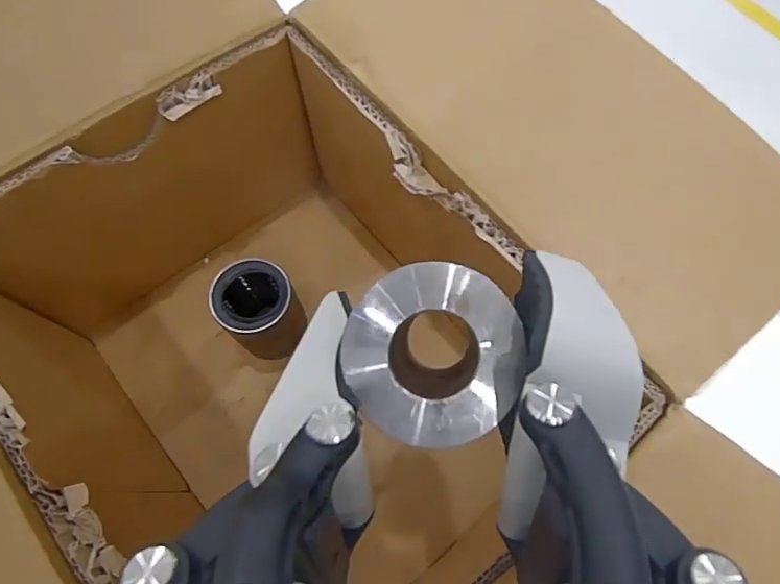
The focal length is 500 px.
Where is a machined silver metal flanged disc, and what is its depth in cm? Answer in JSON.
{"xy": [421, 407], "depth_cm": 9.6}
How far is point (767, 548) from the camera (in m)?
0.182
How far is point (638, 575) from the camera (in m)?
0.065
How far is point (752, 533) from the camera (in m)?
0.186
